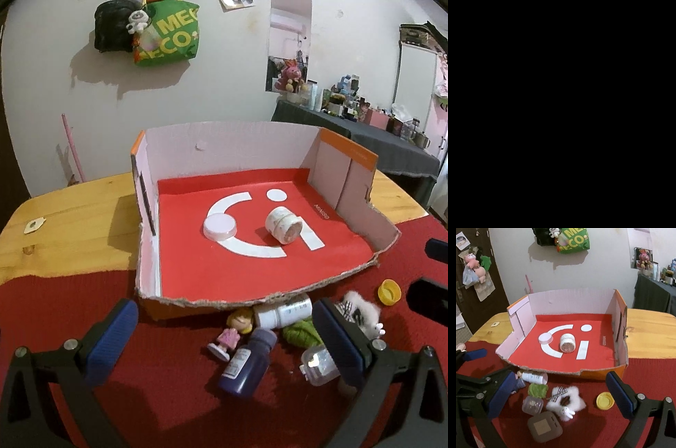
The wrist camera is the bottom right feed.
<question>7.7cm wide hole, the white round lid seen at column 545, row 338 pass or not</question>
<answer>Yes</answer>
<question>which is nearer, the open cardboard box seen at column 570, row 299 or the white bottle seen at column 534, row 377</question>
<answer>The white bottle is closest.</answer>
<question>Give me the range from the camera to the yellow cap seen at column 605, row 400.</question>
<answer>I'd estimate 16.0cm.</answer>
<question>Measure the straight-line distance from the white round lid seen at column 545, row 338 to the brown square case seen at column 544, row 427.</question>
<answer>22.1cm or so.</answer>
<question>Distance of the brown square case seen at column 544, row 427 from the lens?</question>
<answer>Roughly 13.3cm.</answer>
